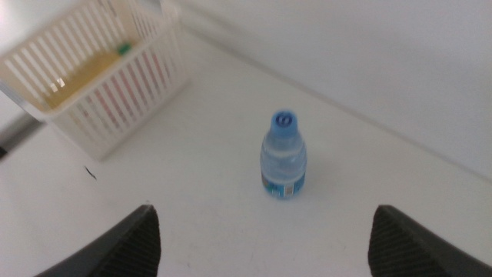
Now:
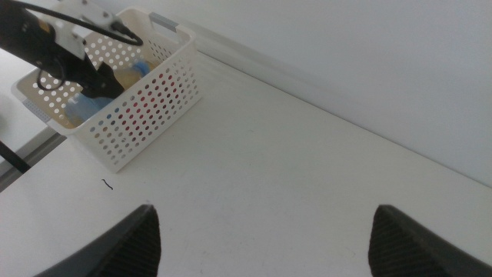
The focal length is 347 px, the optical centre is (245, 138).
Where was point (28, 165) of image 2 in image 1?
[7, 153]
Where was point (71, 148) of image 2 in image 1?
[50, 134]
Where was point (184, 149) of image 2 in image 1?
[171, 134]
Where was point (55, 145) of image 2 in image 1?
[34, 132]
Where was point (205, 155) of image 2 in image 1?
[194, 140]
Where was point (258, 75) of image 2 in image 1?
[249, 54]
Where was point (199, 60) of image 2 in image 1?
[186, 39]
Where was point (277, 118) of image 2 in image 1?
[269, 100]
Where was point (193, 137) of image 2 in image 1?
[181, 121]
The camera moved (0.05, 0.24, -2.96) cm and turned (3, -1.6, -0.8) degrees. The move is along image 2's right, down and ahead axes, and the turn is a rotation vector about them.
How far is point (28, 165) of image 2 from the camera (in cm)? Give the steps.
Same point in image 1: (7, 153)
Lens distortion: small
With the camera's turn undone = (7, 153) rotated by (-3, 1.6, 0.8) degrees = (20, 168)
Disparity in x = 20 - 28 = -8 px, too small to triangulate
Depth ≈ 63.5 cm
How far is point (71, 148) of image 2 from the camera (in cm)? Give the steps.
Same point in image 1: (50, 134)
Lens distortion: small
With the camera's turn undone = (50, 134) rotated by (-3, 1.6, 0.8) degrees = (62, 149)
Disparity in x = 62 - 71 = -9 px, too small to triangulate
Depth ≈ 64.8 cm
